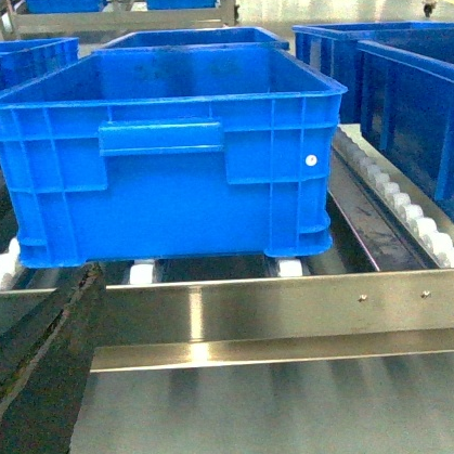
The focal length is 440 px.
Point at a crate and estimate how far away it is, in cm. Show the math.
Pixel: (160, 153)
Edges: (0, 162), (328, 146)
Apparent span = sqrt((328 - 0)**2 + (162 - 146)**2) = 328 px
Actual span ~ 29.3 cm
Distance = focal length * actual span / apparent span = 440 * 29.3 / 328 = 39.3 cm
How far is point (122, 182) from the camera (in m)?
0.394
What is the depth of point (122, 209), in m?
0.406
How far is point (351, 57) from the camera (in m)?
0.804
